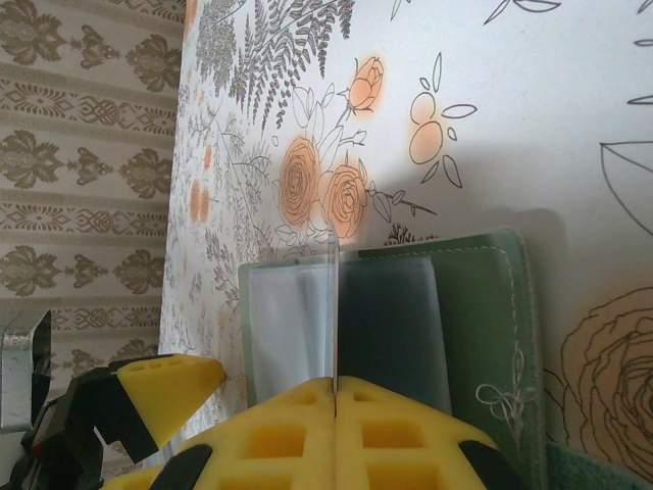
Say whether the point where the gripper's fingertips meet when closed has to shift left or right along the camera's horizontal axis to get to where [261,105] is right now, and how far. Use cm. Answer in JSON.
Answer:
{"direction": "left", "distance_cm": 3.9}

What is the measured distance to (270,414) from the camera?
7.2cm

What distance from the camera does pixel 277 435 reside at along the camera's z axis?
0.071 meters

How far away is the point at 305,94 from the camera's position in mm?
173

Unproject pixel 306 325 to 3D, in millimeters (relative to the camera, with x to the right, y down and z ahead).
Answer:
(-8, 30, 148)

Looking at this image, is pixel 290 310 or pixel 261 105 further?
pixel 261 105

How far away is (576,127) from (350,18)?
3.92 inches

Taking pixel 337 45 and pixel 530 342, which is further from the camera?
pixel 337 45

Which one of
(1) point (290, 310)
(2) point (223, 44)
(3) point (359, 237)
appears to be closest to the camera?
(3) point (359, 237)

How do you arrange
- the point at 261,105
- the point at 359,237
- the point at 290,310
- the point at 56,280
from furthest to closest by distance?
the point at 56,280 → the point at 261,105 → the point at 290,310 → the point at 359,237

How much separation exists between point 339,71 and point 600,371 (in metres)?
0.126

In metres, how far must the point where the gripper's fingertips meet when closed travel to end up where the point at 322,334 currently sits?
0.045

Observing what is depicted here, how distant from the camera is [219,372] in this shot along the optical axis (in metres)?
0.261

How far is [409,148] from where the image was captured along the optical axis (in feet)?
0.373

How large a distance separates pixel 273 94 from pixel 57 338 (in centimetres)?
52.6

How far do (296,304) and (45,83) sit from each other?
19.20 inches

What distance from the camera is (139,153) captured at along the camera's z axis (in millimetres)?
527

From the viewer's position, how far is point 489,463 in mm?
57

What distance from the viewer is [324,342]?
0.136 meters

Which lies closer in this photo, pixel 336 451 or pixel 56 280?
pixel 336 451

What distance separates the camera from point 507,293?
83 mm

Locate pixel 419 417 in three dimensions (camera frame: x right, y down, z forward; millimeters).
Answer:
(16, 31, 71)

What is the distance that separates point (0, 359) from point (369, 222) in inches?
5.84

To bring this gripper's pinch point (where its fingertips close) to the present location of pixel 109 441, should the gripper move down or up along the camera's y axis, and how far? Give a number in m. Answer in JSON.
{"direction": "down", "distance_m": 0.083}

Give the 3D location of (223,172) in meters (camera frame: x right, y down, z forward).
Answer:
(-0.074, -0.051, 0.280)

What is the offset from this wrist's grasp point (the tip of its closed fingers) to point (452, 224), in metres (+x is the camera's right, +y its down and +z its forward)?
(0.029, -0.041, 0.006)
